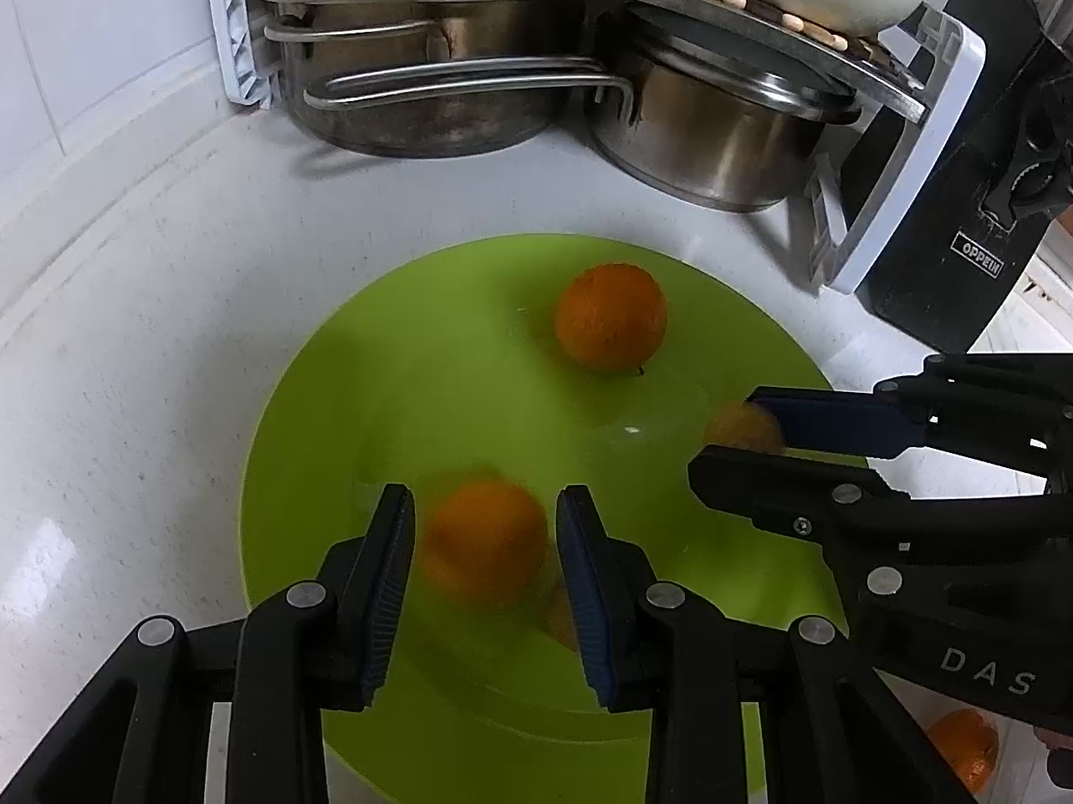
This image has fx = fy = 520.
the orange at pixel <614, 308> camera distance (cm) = 16.5
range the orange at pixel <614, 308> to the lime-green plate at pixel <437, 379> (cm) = 6.6
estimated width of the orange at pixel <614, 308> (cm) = 4.0
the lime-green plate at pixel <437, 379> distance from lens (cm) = 18.2
